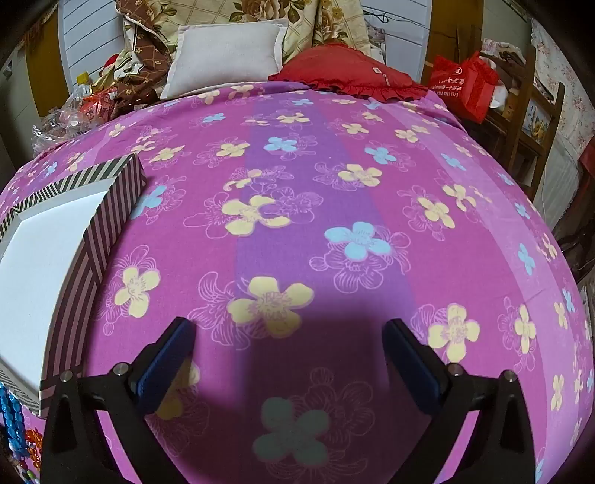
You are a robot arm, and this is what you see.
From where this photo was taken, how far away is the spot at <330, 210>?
The spot at <330, 210> sits about 165 mm away.
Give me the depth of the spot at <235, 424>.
It's roughly 84 mm from the lens.
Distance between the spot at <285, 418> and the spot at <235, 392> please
Close to 27 mm.
